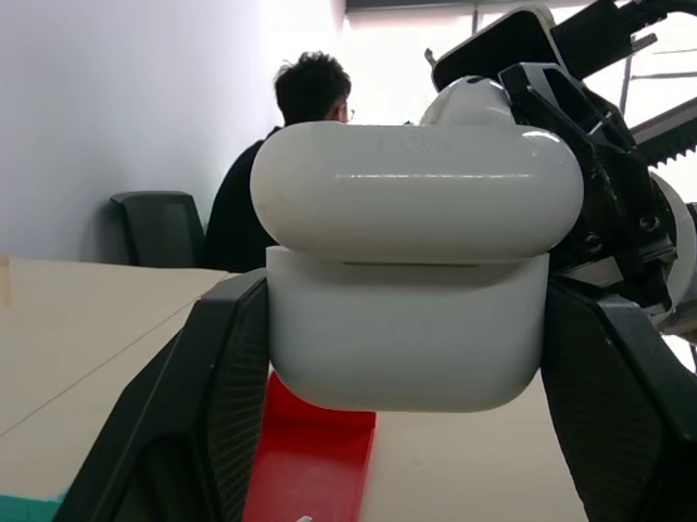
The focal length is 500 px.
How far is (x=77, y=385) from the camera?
0.41 metres

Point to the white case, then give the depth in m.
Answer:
(413, 279), 0.086 m

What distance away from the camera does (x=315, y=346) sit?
87 mm

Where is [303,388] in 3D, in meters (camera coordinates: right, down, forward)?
(-0.008, 0.023, 0.090)

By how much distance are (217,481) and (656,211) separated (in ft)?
0.43

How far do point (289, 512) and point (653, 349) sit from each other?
25.9cm

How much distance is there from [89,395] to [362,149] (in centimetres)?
40.3

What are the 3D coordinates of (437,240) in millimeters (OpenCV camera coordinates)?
(14, -3, 77)

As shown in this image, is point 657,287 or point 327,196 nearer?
point 327,196

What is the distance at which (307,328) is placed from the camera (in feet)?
0.29

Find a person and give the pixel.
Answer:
(309, 90)

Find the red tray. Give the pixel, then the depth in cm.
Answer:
(319, 456), 32.9 cm

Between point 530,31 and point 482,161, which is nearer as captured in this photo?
point 482,161

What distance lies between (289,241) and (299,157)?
14 mm

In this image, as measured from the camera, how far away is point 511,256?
7.9cm

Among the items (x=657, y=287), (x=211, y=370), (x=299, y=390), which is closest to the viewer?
(x=211, y=370)

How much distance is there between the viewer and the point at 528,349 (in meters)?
0.08

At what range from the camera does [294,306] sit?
8.8cm

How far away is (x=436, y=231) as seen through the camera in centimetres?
7.6

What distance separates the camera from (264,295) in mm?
89
